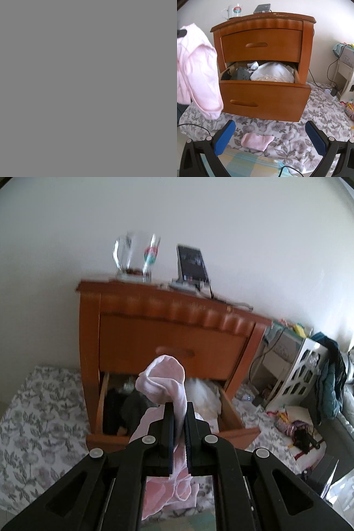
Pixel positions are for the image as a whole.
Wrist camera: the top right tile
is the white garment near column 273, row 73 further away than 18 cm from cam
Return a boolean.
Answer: true
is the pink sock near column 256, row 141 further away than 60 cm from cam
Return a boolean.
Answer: false
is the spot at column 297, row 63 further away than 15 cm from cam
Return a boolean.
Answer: true
